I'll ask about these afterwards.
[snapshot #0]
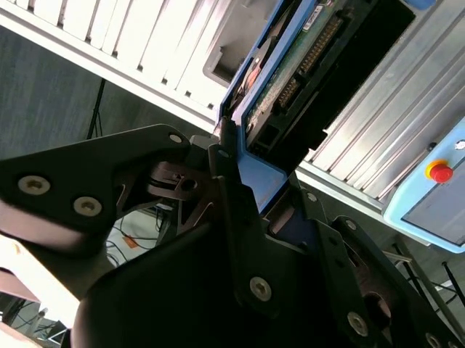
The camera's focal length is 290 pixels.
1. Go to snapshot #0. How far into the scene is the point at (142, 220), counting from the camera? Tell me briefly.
143.8 cm, roughly.
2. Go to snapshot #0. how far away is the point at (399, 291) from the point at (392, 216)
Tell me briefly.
I'd say 47.4 cm.
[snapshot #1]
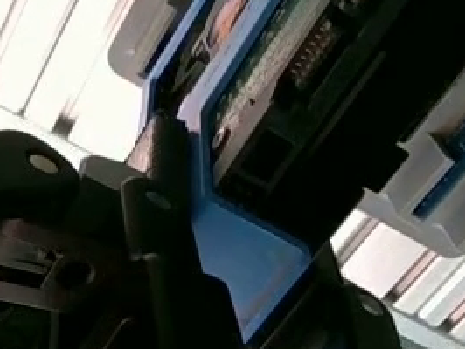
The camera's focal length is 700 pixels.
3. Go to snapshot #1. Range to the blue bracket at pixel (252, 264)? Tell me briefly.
13.5 cm.
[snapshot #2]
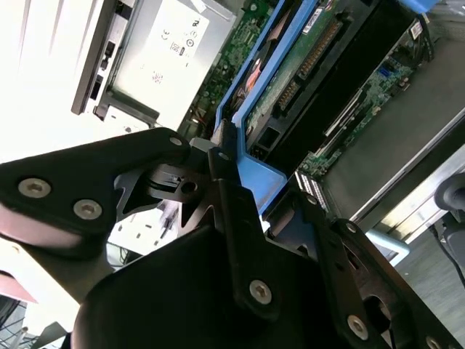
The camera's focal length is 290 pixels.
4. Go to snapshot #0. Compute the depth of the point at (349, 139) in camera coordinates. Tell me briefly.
48.1 cm or so.
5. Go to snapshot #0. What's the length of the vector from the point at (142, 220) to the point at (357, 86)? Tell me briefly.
Best guess: 143.9 cm.
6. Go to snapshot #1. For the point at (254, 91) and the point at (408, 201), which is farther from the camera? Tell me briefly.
That would be the point at (408, 201).
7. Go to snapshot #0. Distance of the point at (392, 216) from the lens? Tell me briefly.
It's roughly 50.9 cm from the lens.
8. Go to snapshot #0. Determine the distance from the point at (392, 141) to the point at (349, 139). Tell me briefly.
7.3 cm
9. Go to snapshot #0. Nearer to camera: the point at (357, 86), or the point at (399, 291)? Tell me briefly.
Going with the point at (399, 291).
